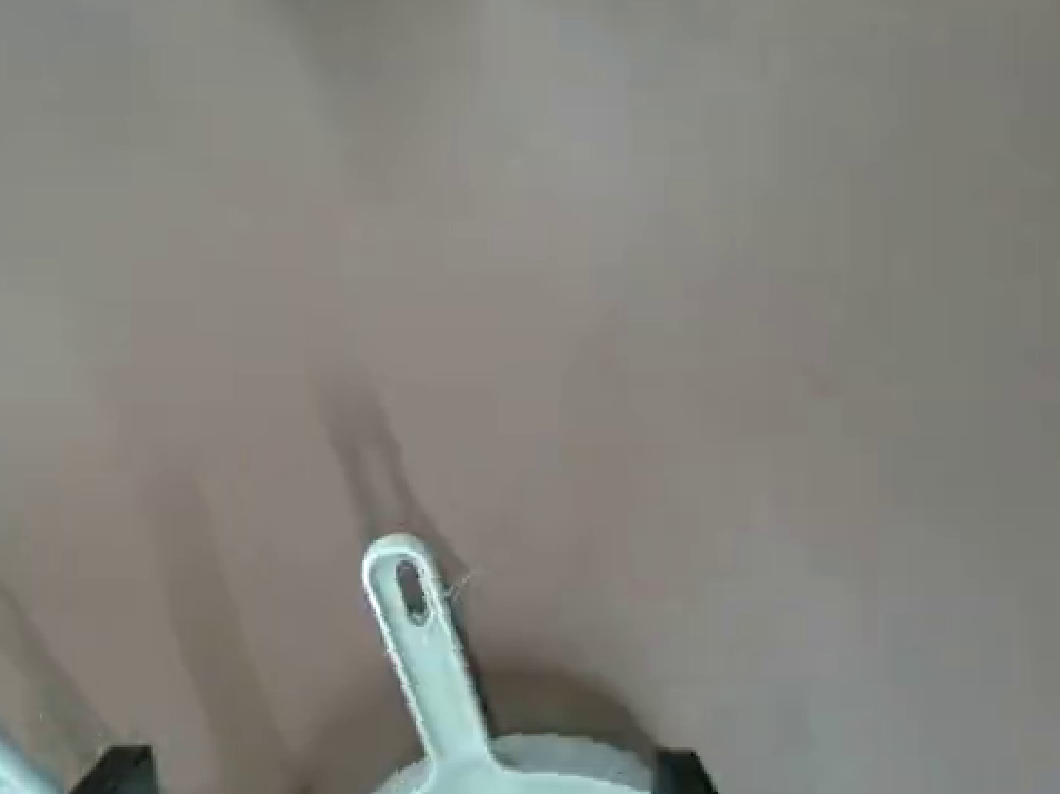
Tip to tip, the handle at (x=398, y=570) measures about 118 millimeters.
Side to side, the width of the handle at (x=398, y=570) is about 34 millimeters.
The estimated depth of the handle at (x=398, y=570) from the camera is 432 millimeters.
